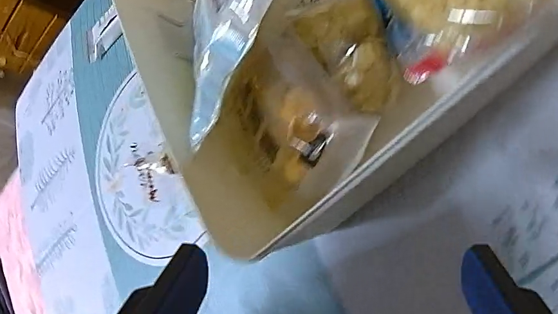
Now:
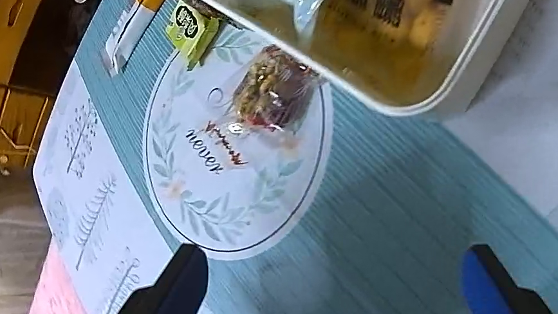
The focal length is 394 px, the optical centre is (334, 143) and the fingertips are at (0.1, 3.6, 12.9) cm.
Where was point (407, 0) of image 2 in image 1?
[282, 148]
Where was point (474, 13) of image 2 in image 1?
[334, 180]
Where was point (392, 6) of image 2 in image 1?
[271, 146]
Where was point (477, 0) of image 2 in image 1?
[340, 171]
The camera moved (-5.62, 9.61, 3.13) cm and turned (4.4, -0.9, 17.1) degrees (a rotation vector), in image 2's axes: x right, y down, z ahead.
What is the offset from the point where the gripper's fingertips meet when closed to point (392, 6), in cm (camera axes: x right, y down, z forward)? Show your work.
Match in image 1: (271, 146)
Lens distortion: small
Corrected for the turn = (271, 146) rotated by (-4.4, 0.9, -17.1) degrees = (285, 193)
Shift in y = 193 - 6 = 187 px
Pixels from centre = 193 - 143 = 50 px
Depth = (focal length · move down - pixels from centre · move ahead) / shift = (394 · 9.61 - 50 · 3.13) / 187 = (3786.34 - 156.5) / 187 = 3629.84 / 187 = 19.4 cm
Right of the camera ≈ 3.0 cm
Down from the camera ≈ -7.1 cm
From the fingertips = (right, down, depth) - fingertips = (3.0, -7.1, 19.4) - (0.1, 3.6, 12.9) = (2.9, -10.7, 6.5) cm
Between the fingers? no
